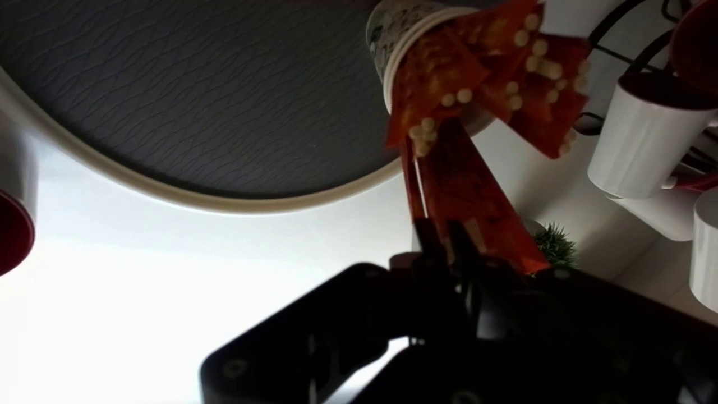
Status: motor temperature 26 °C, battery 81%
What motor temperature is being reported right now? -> 26 °C
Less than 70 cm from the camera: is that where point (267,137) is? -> Yes.
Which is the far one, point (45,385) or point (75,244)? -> Point (45,385).
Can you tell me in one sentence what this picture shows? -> A dark gripper is reaching towards shiny orange-red strips by a patterned cup, with a dark tray and some white mugs nearby.
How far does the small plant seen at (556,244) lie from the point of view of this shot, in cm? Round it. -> 59 cm.
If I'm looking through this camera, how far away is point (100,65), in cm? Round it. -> 29 cm.
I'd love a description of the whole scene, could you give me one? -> A black gripper reaches in from the bottom towards a bunch of shiny orange-red strips with pale round ends, next to a patterned cup. A dark textured tray with a pale rim lies on a white surface at the upper left. White mugs, some dark wire and a bit of green plant are on the right, and another cup with a red inside is at the left edge.
